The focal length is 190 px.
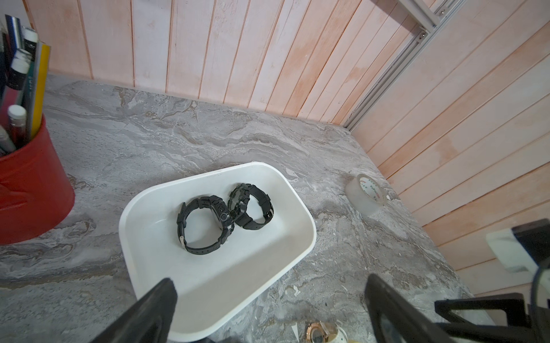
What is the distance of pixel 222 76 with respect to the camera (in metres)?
0.477

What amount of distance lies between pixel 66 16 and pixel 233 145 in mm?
326

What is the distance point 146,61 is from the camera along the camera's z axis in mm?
395

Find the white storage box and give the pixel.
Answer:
(208, 297)

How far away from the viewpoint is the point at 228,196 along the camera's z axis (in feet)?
1.062

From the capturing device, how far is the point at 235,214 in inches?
11.53

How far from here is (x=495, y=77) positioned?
1.600 ft

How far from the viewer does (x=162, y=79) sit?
428mm

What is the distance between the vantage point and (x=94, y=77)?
376 millimetres

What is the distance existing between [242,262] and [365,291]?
0.219 meters

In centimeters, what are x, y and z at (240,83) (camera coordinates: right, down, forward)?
(-7.9, -22.6, 50.6)

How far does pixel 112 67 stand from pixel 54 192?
0.292 m

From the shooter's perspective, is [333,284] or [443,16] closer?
[333,284]

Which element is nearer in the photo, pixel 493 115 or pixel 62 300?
pixel 62 300

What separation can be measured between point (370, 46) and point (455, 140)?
0.355 m

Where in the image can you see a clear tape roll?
(367, 195)

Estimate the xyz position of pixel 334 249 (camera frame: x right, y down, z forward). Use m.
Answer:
(0.127, 0.138, 0.381)

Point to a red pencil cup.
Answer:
(33, 193)

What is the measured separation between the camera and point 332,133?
69.1 centimetres

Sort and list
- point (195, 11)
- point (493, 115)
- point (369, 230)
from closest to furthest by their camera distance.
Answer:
1. point (195, 11)
2. point (369, 230)
3. point (493, 115)
